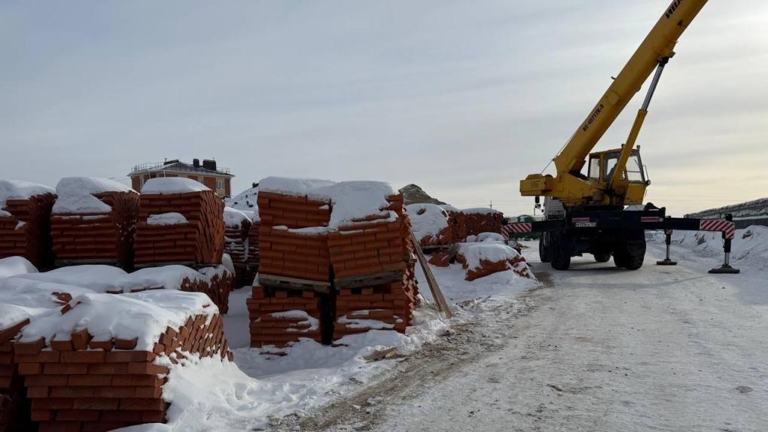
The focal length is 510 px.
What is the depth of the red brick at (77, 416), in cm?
411.7
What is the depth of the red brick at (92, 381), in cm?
406.2
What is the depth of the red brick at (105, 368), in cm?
404.7
